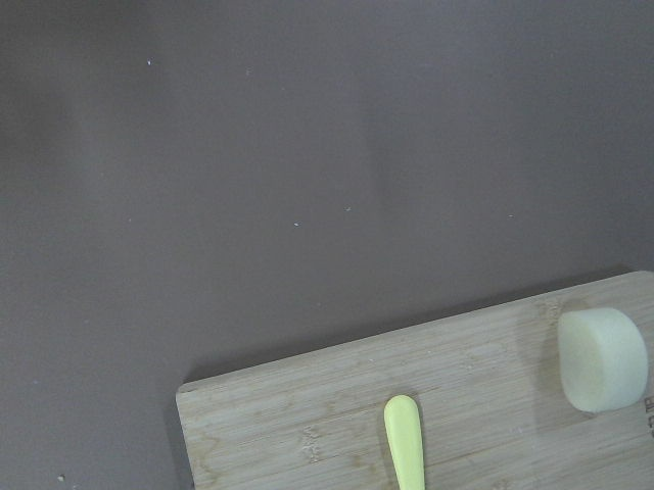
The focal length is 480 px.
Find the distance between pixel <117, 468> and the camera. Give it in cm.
28.6
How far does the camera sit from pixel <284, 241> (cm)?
30.4
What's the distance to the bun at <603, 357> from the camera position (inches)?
11.0
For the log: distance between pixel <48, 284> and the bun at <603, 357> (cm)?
33.2
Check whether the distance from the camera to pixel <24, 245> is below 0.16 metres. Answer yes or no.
no
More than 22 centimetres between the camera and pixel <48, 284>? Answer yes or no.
yes
